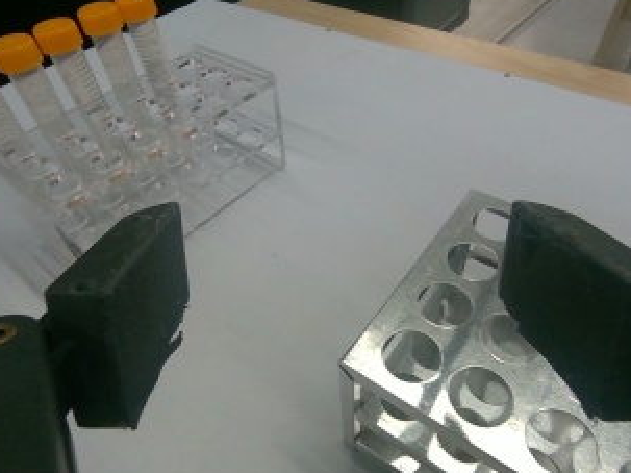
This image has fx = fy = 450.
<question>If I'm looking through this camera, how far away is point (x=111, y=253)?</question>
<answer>7.7cm</answer>
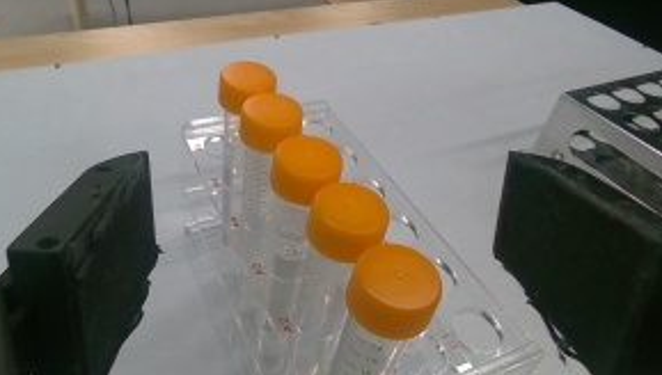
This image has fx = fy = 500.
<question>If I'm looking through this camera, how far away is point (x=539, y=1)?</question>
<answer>143.1cm</answer>
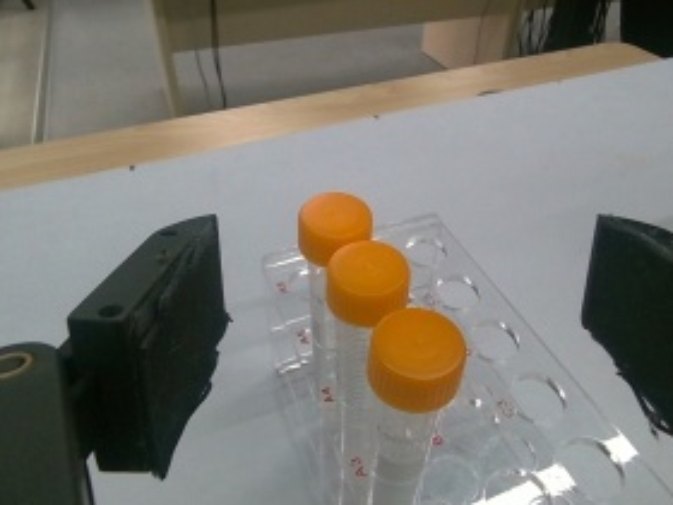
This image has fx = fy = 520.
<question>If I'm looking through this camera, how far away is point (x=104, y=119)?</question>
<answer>188.9cm</answer>
